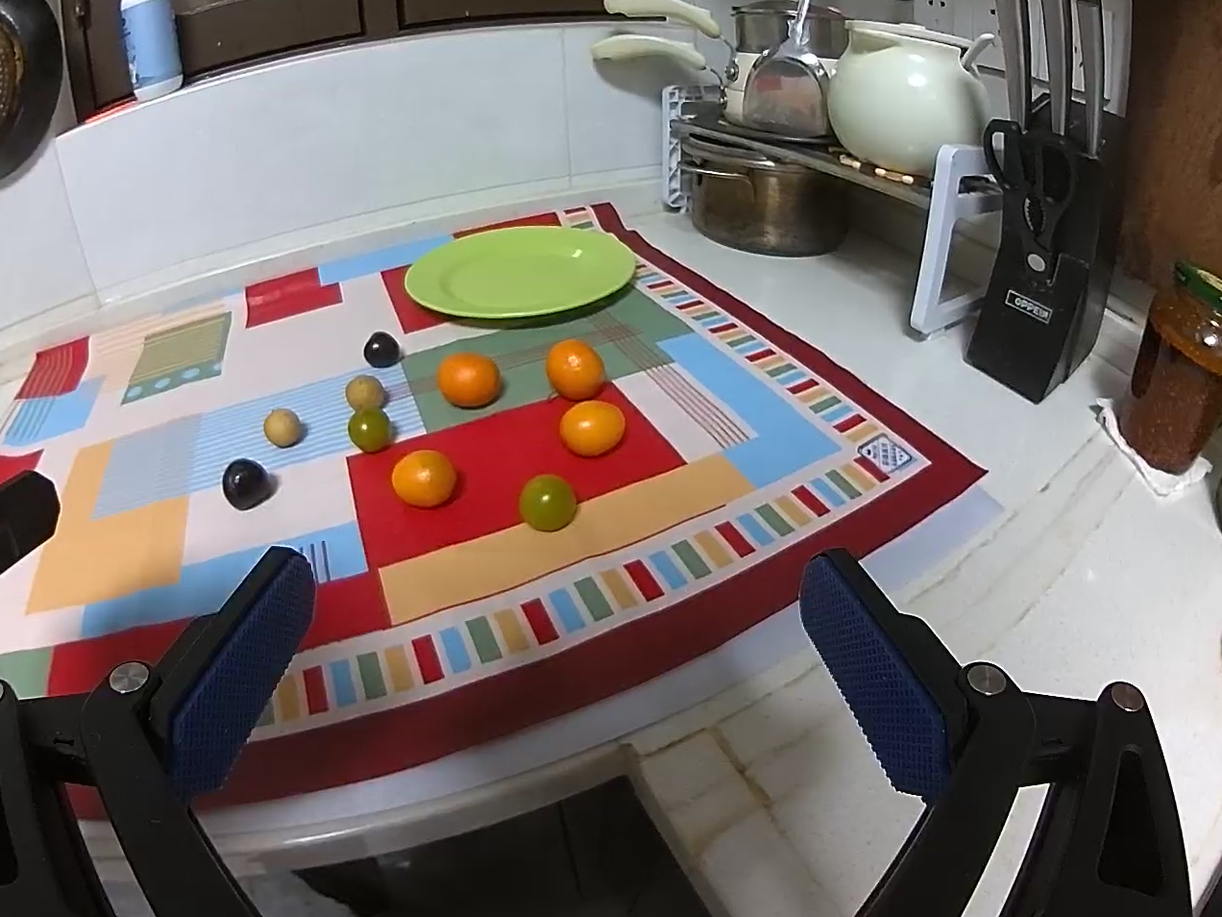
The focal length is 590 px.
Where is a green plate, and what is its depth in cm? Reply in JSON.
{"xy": [519, 271], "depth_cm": 59.0}
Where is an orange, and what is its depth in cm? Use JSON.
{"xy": [465, 379], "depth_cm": 38.5}
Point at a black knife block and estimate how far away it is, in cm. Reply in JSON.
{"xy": [1037, 327], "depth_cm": 34.4}
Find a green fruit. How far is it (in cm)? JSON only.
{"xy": [546, 505], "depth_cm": 29.5}
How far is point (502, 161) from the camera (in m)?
0.663
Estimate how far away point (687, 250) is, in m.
0.635
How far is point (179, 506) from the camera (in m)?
0.324
